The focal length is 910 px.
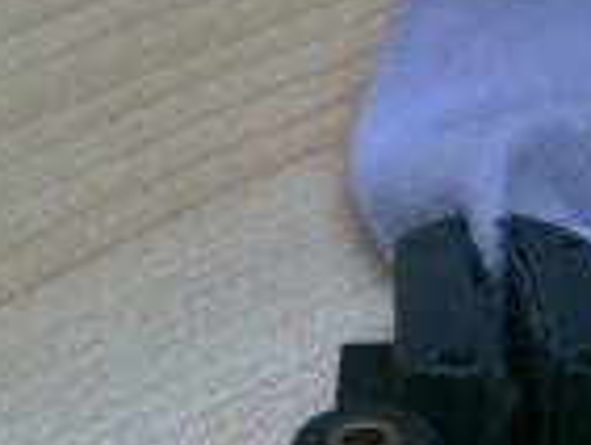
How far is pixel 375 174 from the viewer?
0.370 feet

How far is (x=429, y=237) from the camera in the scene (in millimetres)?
96

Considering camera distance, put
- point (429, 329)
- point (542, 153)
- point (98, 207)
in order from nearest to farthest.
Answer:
point (429, 329), point (542, 153), point (98, 207)

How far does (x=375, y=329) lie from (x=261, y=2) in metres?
0.053

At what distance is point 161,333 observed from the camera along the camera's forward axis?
0.390ft

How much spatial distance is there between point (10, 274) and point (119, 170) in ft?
0.065

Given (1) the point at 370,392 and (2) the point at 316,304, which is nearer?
(1) the point at 370,392

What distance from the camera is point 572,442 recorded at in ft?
0.235

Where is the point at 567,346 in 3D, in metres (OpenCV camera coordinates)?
(0.023, 0.010, 0.074)

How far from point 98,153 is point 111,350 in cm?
2.8

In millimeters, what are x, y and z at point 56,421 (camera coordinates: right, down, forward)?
(-29, 25, 115)

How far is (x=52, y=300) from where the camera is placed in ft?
0.398

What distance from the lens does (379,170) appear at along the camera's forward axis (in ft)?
0.371

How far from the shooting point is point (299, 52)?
0.442ft

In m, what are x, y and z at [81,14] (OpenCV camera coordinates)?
(-0.031, -0.030, 0.139)

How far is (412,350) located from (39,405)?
58 millimetres

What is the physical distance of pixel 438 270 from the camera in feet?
0.293

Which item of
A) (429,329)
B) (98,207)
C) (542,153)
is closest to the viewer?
(429,329)

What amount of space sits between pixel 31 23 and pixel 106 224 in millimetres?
35

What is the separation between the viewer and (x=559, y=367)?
7.1 centimetres

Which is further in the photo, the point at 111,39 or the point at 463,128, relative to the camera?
the point at 111,39

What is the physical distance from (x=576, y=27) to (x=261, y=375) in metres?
0.060

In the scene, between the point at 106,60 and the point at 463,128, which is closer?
the point at 463,128
